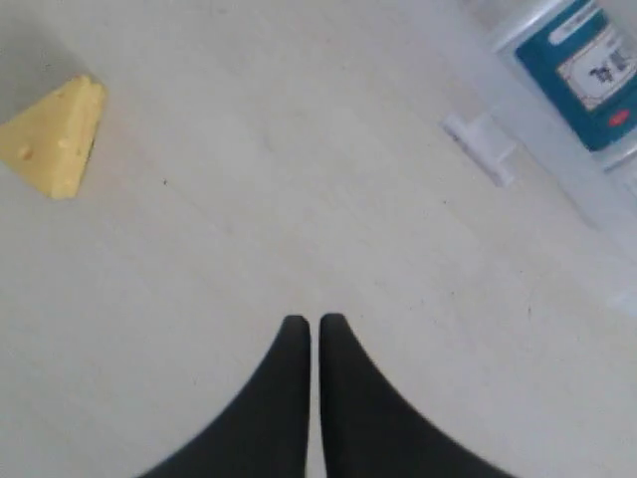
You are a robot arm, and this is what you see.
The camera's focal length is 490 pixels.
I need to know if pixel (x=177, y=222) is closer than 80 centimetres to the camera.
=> Yes.
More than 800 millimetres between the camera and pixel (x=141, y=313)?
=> No.
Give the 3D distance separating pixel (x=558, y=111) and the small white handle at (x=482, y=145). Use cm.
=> 5.1
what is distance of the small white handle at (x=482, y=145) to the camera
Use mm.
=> 320
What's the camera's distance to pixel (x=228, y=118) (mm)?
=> 317
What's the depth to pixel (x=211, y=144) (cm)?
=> 31.6
